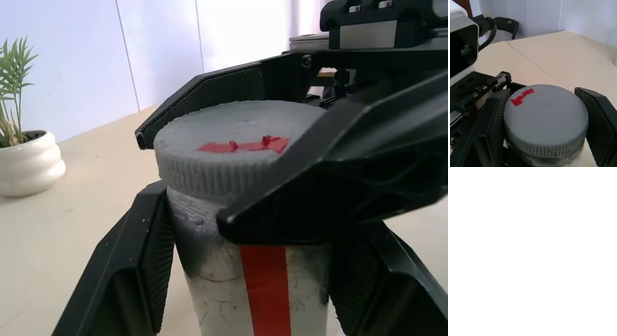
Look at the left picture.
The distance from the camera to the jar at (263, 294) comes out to 6.9 centimetres.
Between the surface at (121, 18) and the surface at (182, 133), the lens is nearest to the surface at (182, 133).
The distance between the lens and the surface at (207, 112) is 8.6 centimetres.
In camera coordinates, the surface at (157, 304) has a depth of 6.9 centimetres.
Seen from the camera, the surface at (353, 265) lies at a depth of 6.7 centimetres.
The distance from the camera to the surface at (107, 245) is 6.6 centimetres.
